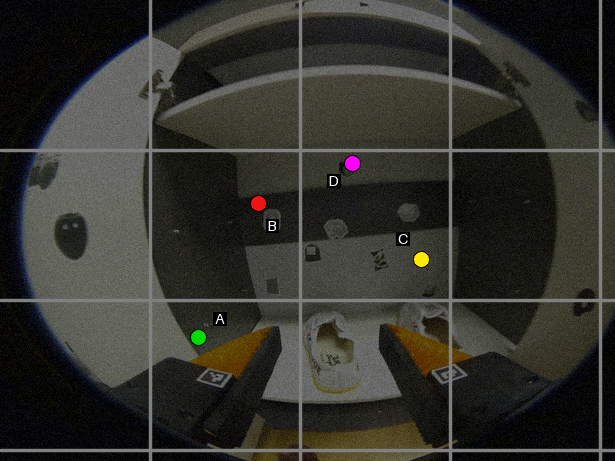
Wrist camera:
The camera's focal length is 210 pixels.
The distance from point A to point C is 463 millimetres.
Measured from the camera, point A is 221 millimetres away.
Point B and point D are 220 millimetres apart.
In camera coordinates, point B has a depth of 428 millimetres.
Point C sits 408 millimetres from the camera.
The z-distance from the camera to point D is 396 millimetres.
